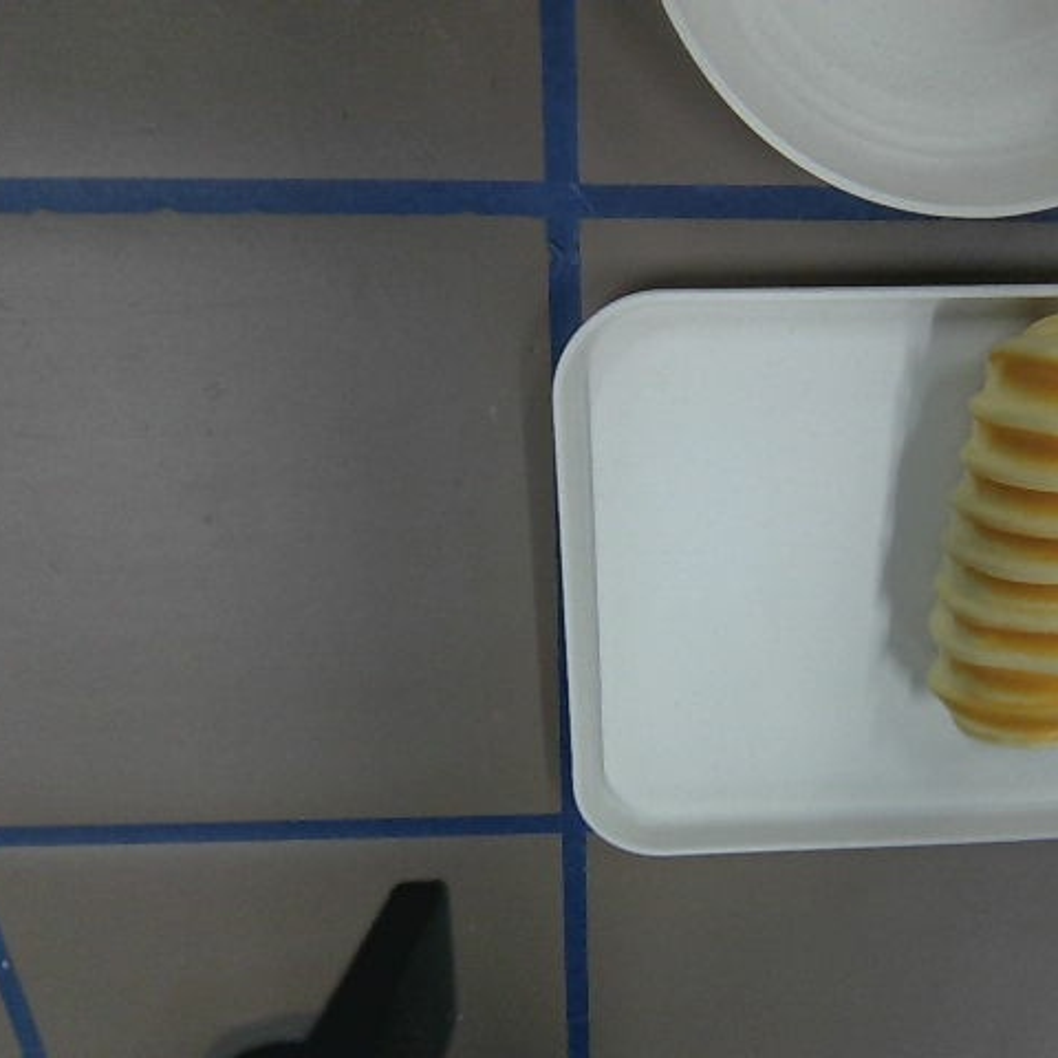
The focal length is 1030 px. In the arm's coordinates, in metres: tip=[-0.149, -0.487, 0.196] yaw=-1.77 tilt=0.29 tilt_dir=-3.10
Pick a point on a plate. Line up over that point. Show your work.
Plate: pixel (759, 441)
Spot straight below the gripper: (668, 474)
Error right in the image ≈ 0.031 m
Error up in the image ≈ 0.010 m
Image right, in the arm's axes = (cos(yaw), sin(yaw)) = (cos(-1.77), sin(-1.77)) = (-0.198, -0.980)
Image up, in the arm's axes = (-sin(yaw), cos(yaw)) = (0.980, -0.198)
Move = error right × image right + error up × image up = 0.031 × (-0.198, -0.980) + 0.010 × (0.980, -0.198) = (0.004, -0.032) m
New position = tip + move = (-0.149, -0.487) + (0.004, -0.032) = (-0.145, -0.519) m
Length of the move = √(0.004² + (-0.032)²) = 0.032 m
Lined up before the move (within 0.02 m)? 0.032 ≥ 0.02, so no
